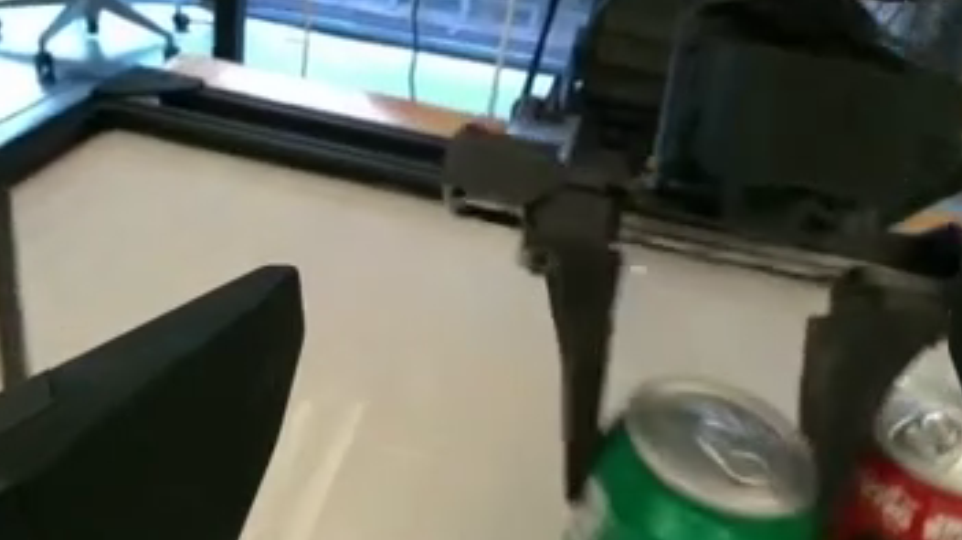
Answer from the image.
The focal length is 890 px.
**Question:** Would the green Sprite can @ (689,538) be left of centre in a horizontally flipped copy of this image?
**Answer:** yes

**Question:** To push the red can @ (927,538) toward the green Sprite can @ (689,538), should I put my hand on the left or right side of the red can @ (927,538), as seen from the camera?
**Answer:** right

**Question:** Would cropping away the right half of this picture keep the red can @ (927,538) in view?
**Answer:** no

